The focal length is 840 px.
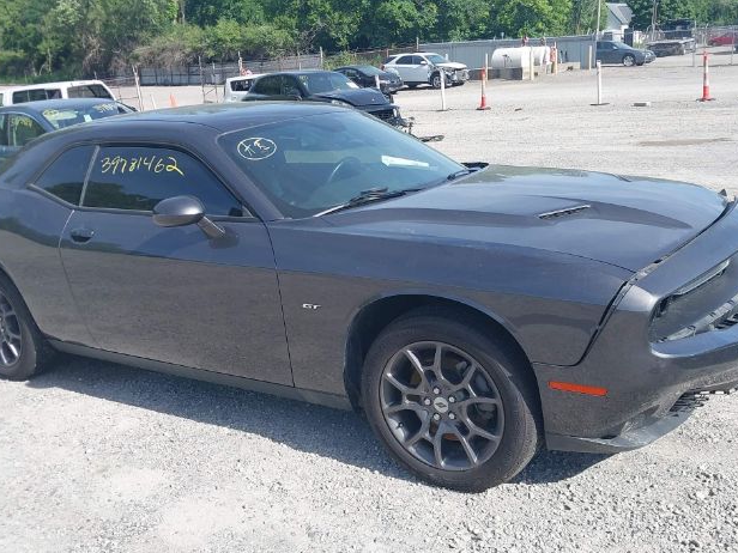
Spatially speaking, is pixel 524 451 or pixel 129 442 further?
pixel 129 442

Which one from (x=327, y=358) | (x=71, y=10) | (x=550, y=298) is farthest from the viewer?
(x=71, y=10)

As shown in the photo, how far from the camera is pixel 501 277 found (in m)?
3.31

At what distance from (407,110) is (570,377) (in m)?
24.3

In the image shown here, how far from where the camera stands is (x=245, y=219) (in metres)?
4.05

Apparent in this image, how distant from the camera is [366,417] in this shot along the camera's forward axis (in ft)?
12.8

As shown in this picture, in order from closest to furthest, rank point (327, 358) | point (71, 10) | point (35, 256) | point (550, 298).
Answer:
point (550, 298) < point (327, 358) < point (35, 256) < point (71, 10)

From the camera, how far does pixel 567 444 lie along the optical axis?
3347mm

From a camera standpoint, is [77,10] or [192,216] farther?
[77,10]

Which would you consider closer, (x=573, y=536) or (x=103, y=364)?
(x=573, y=536)

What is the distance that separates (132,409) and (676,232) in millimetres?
3103

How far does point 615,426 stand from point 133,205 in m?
2.75

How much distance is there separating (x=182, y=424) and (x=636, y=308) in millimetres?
2595

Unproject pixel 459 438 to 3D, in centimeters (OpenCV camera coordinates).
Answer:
(38, 69, 355)

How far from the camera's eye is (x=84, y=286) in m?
4.70

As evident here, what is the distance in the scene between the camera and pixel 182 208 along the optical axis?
3921 mm

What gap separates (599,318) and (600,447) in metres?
0.54

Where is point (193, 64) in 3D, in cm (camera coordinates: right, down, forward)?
(-1323, -1600, 6375)

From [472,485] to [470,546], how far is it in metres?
0.36

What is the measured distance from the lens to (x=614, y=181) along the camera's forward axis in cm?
446

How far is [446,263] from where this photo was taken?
3448 mm

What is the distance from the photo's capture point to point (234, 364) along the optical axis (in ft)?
13.7

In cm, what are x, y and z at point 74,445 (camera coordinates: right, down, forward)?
(-156, 90, 442)
